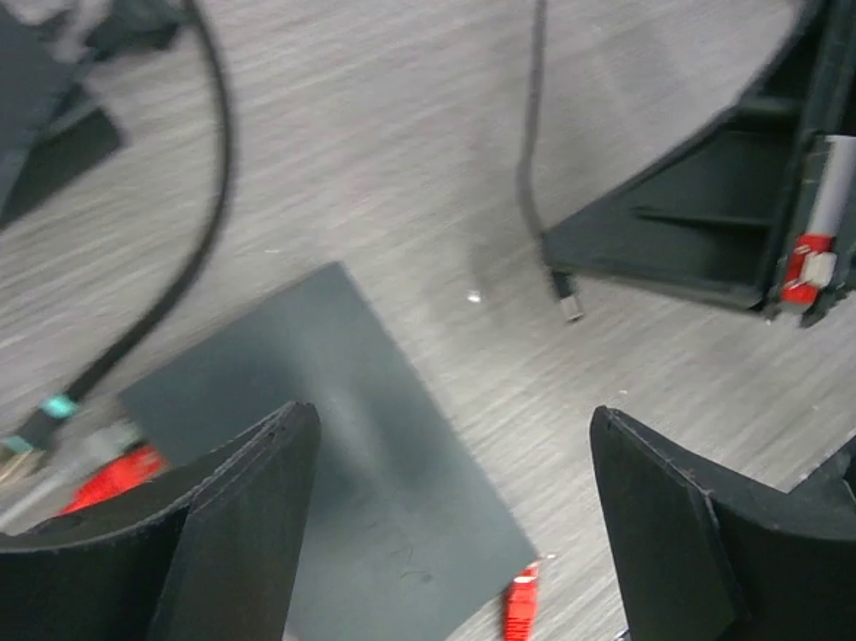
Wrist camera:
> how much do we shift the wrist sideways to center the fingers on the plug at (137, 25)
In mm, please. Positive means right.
-128
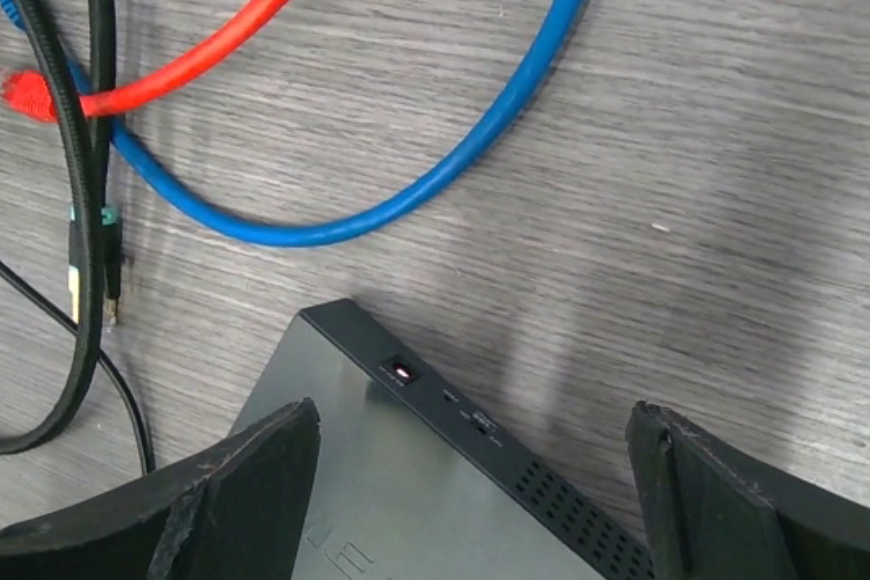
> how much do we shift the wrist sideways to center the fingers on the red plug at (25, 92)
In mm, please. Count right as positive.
-142
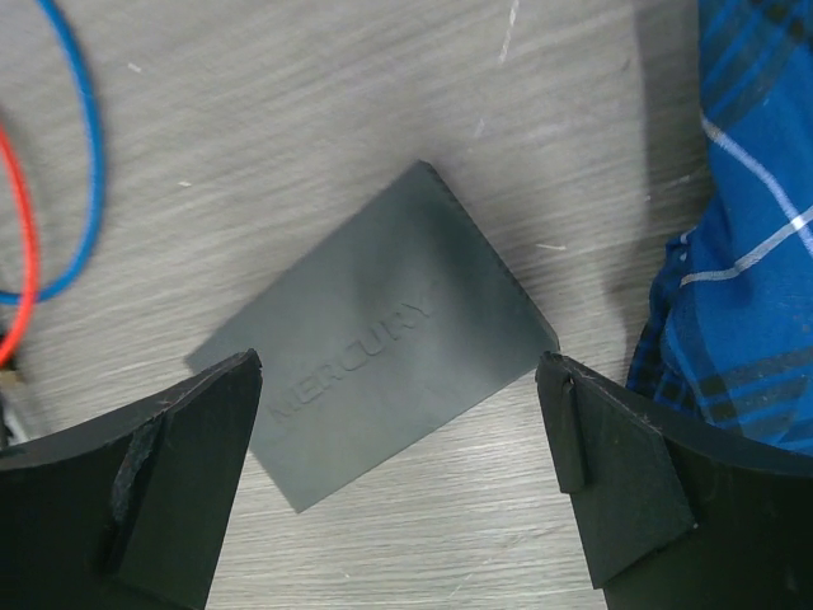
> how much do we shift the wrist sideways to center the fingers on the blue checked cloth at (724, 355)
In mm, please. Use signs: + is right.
+106
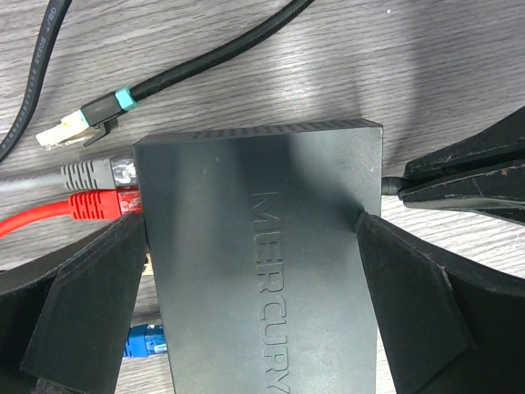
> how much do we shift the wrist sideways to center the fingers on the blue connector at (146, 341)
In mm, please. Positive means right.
-52
